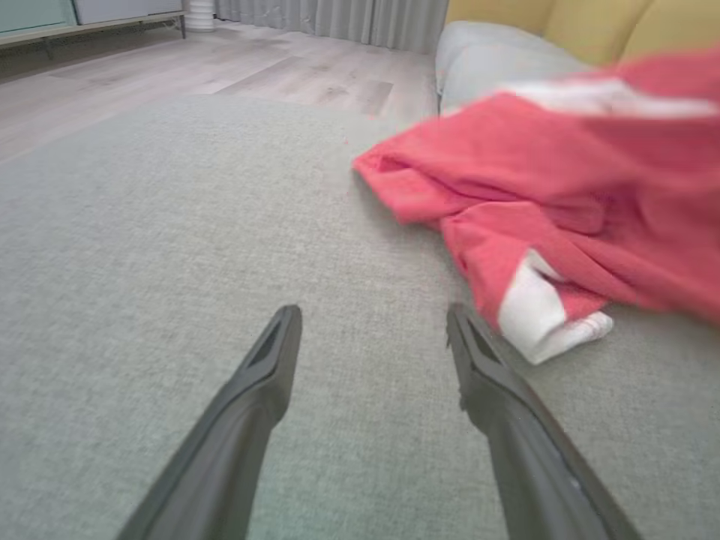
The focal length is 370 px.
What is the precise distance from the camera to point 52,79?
1569 mm

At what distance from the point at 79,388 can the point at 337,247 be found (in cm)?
13.2

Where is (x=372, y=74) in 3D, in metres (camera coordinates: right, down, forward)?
(0.078, -1.215, 2.315)

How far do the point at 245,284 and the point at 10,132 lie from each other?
4.802ft

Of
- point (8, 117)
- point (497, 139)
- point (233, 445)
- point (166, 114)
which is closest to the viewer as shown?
point (233, 445)

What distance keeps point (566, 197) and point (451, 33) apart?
225.6 cm

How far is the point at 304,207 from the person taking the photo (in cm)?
23.7

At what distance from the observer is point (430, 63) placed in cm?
291.1

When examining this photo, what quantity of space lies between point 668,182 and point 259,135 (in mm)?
292

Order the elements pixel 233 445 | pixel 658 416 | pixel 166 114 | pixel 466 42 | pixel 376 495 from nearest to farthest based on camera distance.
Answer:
pixel 233 445 → pixel 376 495 → pixel 658 416 → pixel 166 114 → pixel 466 42

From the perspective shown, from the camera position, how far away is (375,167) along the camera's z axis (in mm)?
248

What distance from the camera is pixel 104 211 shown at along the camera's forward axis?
0.726 feet

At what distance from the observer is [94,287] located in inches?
6.93

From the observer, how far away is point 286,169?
27.4cm

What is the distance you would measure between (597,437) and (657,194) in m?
0.119

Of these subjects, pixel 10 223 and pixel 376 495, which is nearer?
pixel 376 495

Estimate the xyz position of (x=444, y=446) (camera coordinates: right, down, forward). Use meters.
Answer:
(0.032, 0.067, 0.135)

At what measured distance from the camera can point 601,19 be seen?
5.022 ft

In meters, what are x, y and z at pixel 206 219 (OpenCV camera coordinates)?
(-0.090, -0.030, 0.220)

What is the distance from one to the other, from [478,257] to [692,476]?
0.124 metres

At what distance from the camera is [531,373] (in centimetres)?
15.9

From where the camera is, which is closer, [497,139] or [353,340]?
[353,340]
